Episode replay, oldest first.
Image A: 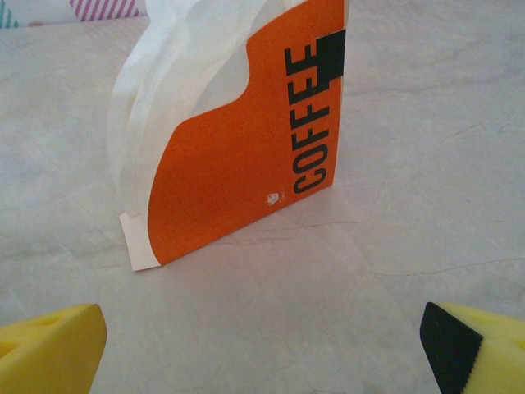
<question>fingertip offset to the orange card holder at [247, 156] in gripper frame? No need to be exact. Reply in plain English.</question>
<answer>0.01 m left, 0.02 m up and 0.08 m forward from the fingertips.</answer>
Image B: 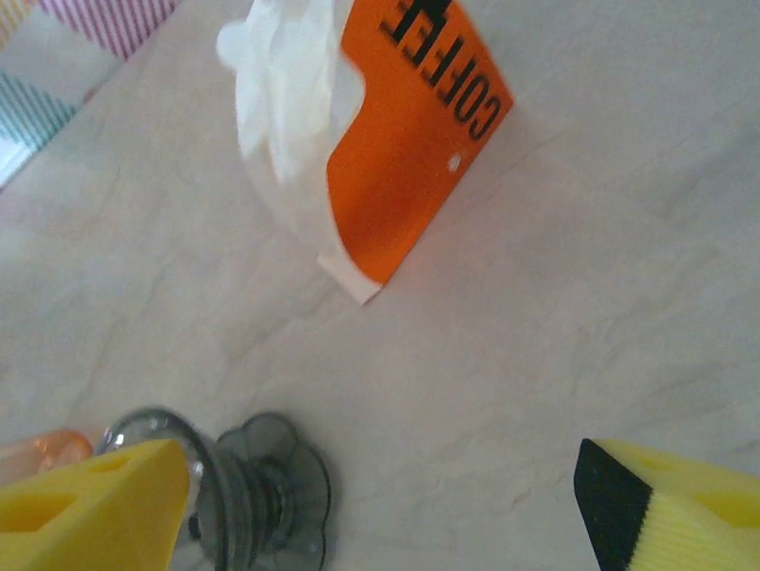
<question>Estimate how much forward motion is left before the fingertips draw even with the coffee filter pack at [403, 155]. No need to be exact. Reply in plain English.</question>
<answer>0.13 m in the pointing direction.</answer>
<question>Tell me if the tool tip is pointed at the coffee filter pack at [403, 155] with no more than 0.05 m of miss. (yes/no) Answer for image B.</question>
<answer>Yes</answer>
